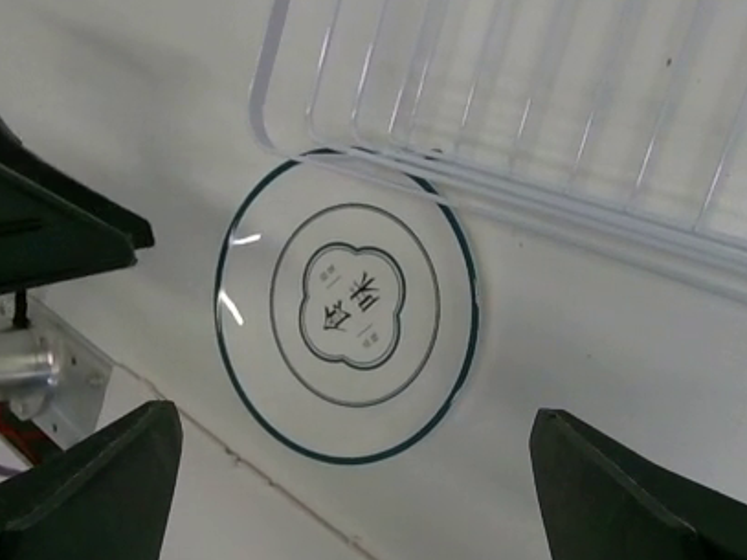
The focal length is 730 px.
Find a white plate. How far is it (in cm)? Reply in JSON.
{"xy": [347, 314], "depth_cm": 42.8}
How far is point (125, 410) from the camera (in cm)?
52.8
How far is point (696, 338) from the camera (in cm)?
32.7
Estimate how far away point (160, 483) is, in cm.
13.5
